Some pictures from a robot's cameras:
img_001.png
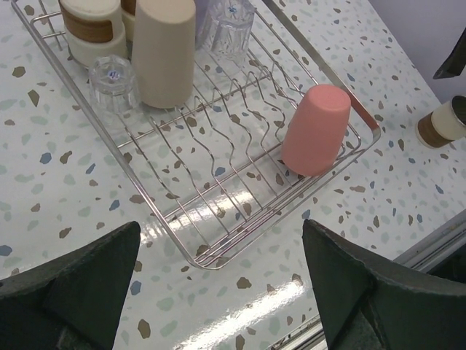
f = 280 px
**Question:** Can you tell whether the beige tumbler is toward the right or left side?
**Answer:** left

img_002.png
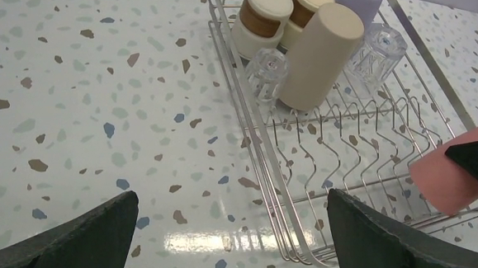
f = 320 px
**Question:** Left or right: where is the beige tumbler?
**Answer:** right

